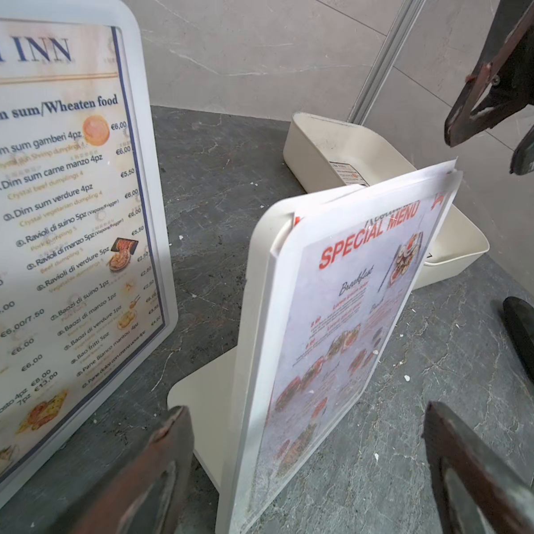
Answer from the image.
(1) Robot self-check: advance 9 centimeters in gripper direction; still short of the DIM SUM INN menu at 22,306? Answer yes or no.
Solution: No.
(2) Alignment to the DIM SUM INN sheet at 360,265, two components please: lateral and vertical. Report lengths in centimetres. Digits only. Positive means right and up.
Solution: (2, 2)
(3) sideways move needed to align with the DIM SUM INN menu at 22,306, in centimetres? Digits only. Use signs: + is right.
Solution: -14
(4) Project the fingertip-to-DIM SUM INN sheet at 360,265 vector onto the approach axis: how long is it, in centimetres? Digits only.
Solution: 6
